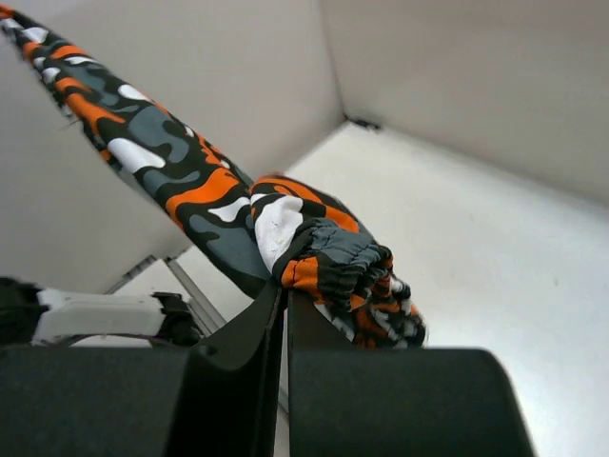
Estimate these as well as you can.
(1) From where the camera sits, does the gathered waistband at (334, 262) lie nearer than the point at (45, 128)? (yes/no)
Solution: Yes.
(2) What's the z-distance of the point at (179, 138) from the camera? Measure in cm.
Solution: It's 21.2 centimetres away.
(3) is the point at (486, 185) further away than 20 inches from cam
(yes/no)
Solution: Yes.
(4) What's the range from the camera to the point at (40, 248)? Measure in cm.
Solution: 79.3 centimetres from the camera.
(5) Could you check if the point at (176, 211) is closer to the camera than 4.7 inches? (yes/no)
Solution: No.
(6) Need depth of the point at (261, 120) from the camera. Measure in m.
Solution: Around 1.017 metres.
